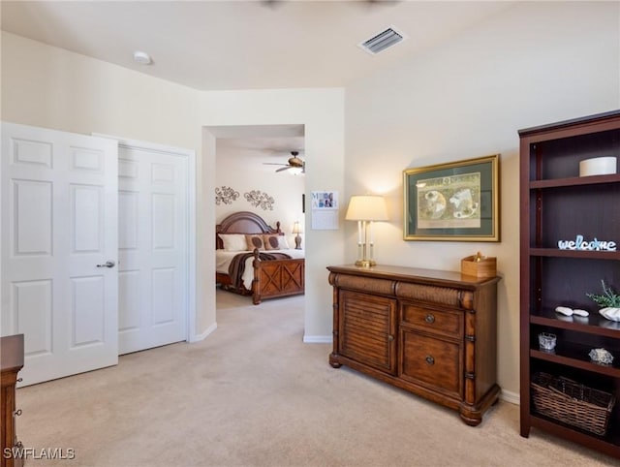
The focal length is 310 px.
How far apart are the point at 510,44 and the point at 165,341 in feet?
13.1

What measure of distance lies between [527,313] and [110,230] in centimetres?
320

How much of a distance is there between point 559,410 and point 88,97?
417 centimetres

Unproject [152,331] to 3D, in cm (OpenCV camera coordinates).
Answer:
(-162, 101, 323)

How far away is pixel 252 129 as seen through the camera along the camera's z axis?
3615 mm

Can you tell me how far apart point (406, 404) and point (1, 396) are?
2.13m

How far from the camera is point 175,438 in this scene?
1.80 metres

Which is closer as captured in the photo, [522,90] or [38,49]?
[522,90]

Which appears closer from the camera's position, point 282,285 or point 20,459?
point 20,459

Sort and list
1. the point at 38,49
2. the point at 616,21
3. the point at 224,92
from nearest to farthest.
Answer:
the point at 616,21, the point at 38,49, the point at 224,92

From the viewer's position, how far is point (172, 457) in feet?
5.38

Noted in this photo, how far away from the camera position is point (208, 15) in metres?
2.24

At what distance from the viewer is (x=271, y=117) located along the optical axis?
11.4 feet

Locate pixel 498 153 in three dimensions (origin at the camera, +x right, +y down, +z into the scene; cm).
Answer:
(136, -58, 227)

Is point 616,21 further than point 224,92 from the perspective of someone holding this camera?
No

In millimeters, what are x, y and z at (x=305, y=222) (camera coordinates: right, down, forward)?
(-48, -122, 3438)

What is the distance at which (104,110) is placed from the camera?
2.91 meters

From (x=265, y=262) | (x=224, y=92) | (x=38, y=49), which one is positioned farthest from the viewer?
(x=265, y=262)

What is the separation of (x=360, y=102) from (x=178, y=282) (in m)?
2.71

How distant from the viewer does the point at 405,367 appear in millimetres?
2266

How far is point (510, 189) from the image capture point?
221 cm

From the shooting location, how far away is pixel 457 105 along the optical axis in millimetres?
2498

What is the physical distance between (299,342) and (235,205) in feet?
16.1
